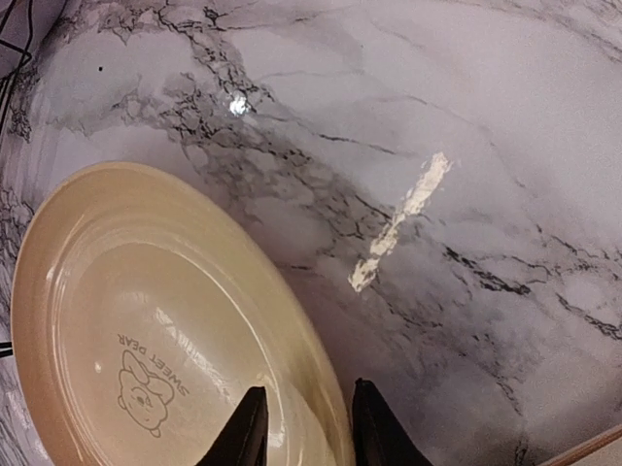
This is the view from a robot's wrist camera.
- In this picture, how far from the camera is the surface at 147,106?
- The surface at 147,106 lies at roughly 14.0 cm from the camera.
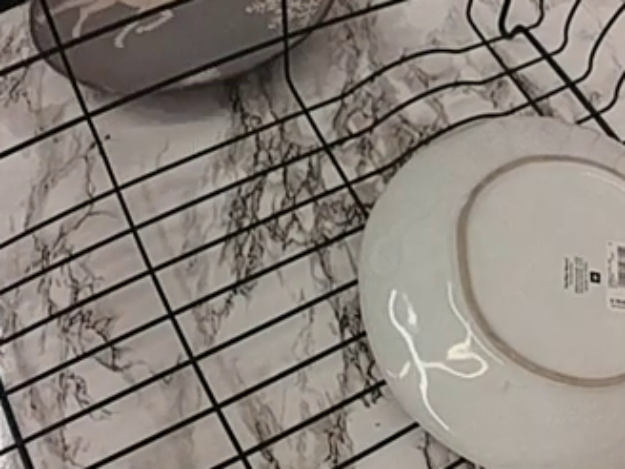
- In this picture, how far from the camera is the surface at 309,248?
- The surface at 309,248 lies at roughly 36.7 cm from the camera.
